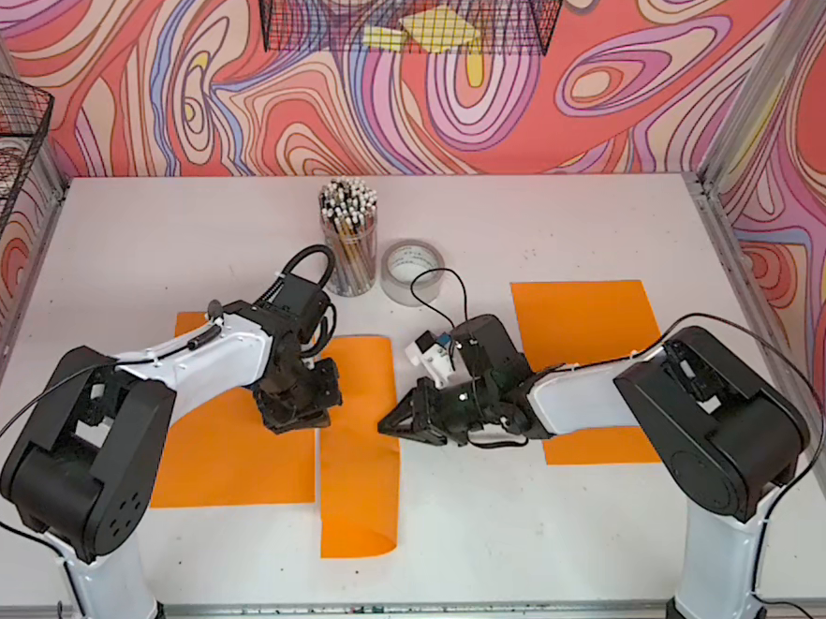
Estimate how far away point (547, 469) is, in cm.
91.2
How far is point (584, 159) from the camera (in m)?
1.258
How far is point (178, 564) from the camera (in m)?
0.828
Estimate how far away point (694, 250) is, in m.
1.140
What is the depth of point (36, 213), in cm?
122.3
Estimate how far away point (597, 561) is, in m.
0.831
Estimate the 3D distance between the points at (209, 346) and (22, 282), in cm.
69.2
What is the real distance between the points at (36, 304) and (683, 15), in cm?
108.9
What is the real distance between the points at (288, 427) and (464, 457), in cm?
24.3
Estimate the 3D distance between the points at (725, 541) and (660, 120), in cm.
81.2
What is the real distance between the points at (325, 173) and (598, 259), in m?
0.498
